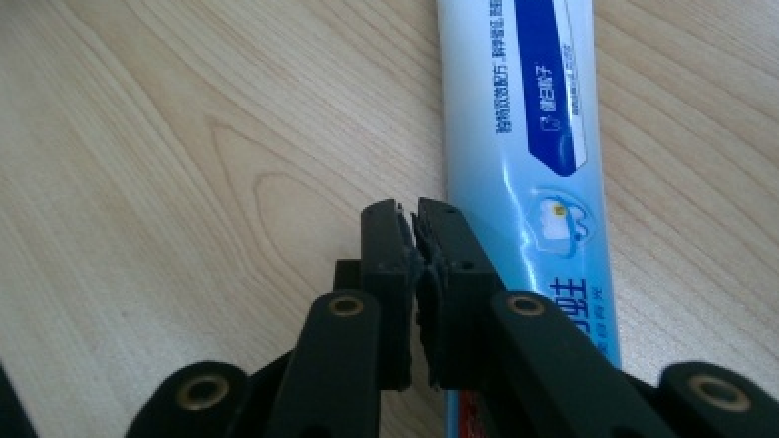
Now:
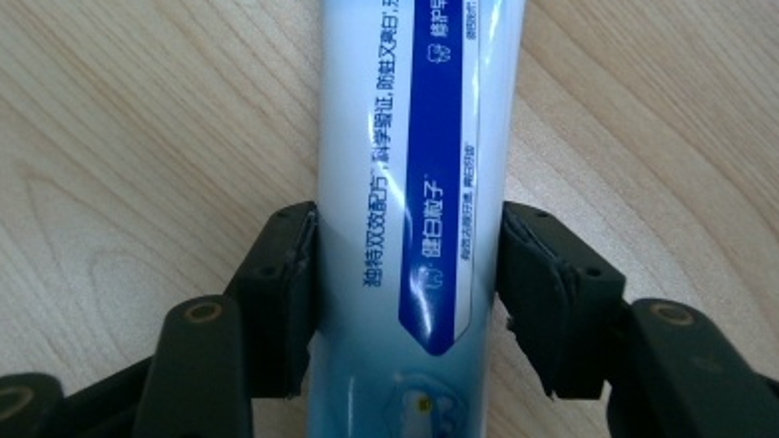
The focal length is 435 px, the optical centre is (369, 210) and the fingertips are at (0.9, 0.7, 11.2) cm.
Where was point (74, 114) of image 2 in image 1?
[249, 82]
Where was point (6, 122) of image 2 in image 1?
[201, 91]
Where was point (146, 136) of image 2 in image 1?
[301, 92]
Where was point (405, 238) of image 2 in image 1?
[526, 100]
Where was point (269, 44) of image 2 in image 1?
[392, 27]
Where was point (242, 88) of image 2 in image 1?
[373, 56]
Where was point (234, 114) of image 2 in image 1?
[367, 74]
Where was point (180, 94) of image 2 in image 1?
[327, 64]
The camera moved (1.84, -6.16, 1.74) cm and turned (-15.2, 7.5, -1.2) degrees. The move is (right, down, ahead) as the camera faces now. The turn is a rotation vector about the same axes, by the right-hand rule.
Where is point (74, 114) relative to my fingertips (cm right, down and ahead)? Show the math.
In image 1: (249, 82)
Lens distortion: small
Without the rotation = (249, 82) rotated by (15.2, -7.5, 1.2) degrees = (169, -72)
Disparity in y = -72 − 114 = -186 px
Pixels from centre = -72 − 210 = -282 px
Depth = (focal length × move down − pixels from centre × move ahead) / disparity = (435 × (-6.16) − (-282) × 1.74) / (-186) = (-2679.6 − (-490.68)) / (-186) = -2188.92 / (-186) = 11.8 cm
Right of the camera = (x − centre x) × depth / focal length = (74 − 369) × 11.8 / 435 = -8.0 cm
Down from the camera = (y − centre y) × depth / focal length = (114 − 210) × 11.8 / 435 = -2.6 cm
Offset = (right, down, depth) − fingertips = (-8.0, -2.6, 11.8) − (0.9, 0.7, 11.2) = (-8.9, -3.3, 0.6) cm
Between the fingers? no
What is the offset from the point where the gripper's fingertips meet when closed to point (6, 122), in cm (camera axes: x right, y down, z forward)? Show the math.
In image 1: (201, 91)
Lens distortion: small
Without the rotation = (201, 91) rotated by (15.2, -7.5, 1.2) degrees = (109, -65)
Disparity in y = -65 − 122 = -187 px
Pixels from centre = -65 − 210 = -275 px
Depth = (focal length × move down − pixels from centre × move ahead) / disparity = (435 × (-6.16) − (-275) × 1.74) / (-187) = (-2679.6 − (-478.5)) / (-187) = -2201.1 / (-187) = 11.8 cm
Right of the camera ≈ -10.0 cm
Down from the camera ≈ -2.4 cm
Offset = (right, down, depth) − fingertips = (-10.0, -2.4, 11.8) − (0.9, 0.7, 11.2) = (-10.9, -3.1, 0.6) cm
Between the fingers? no
